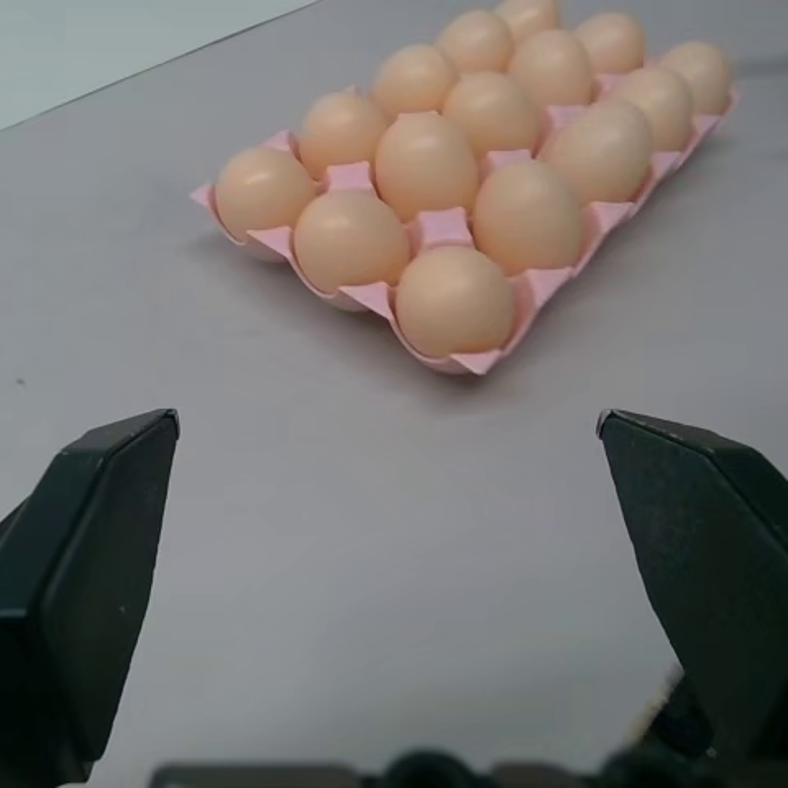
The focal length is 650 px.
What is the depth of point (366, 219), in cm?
21.9
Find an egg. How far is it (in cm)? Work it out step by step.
Pixel: (453, 299)
Edges: (394, 308), (513, 292)
Apparent size = √((513 − 394)² + (308 − 292)²) = 120 px
Real size ≈ 3.9 cm
Distance from the camera = focal length × real size / apparent size = 650 × 3.9 / 120 = 21.1 cm
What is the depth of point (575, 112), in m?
0.27
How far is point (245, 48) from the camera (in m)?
0.38
